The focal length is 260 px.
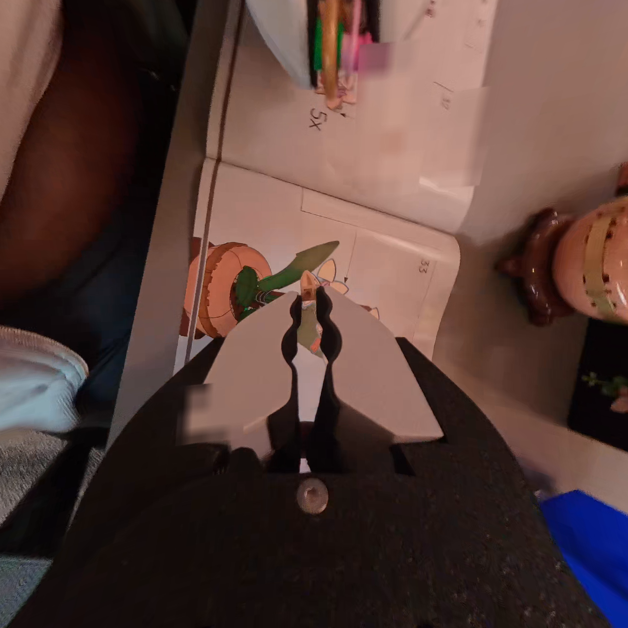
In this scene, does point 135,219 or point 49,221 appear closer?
point 49,221

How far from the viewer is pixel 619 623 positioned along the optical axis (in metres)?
0.144

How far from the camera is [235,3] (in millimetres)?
144

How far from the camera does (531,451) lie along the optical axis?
24.4 centimetres

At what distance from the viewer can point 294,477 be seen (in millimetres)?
52

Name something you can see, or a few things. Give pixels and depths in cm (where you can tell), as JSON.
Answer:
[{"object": "tiny tan petal", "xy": [308, 287], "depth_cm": 14.7}, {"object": "open instruction booklet", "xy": [374, 176]}]

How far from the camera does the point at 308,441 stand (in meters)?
0.148

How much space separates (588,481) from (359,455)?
367 mm

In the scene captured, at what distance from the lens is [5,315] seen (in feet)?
0.455

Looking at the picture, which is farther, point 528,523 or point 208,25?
point 208,25

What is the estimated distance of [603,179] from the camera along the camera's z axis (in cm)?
24.7

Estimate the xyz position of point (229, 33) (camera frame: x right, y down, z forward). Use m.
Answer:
(-0.046, -0.153, 0.144)

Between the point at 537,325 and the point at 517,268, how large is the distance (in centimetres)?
6.0

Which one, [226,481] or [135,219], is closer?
[226,481]

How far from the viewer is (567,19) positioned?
21.9 centimetres

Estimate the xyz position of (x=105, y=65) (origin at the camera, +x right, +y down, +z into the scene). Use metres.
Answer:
(-0.109, -0.129, 0.137)

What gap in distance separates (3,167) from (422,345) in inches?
9.60
